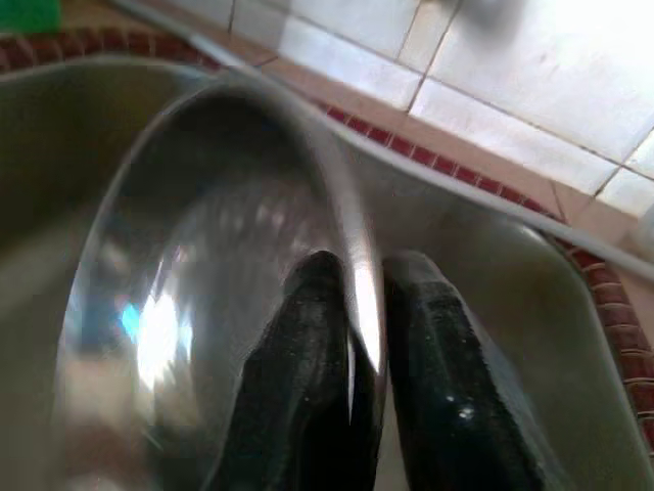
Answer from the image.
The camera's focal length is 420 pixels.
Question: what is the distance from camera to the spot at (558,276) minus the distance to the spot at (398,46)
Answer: About -6.3 centimeters

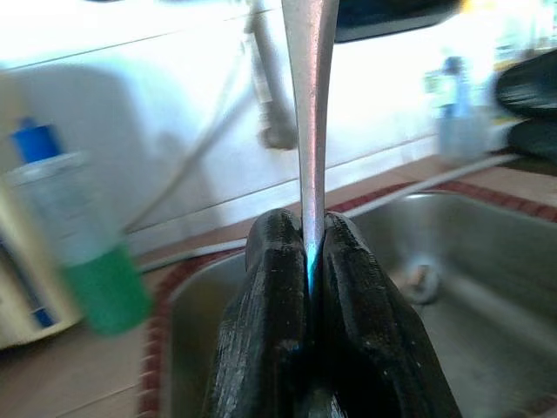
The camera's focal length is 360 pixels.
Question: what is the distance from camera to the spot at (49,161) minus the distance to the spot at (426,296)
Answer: About -19.4 centimeters

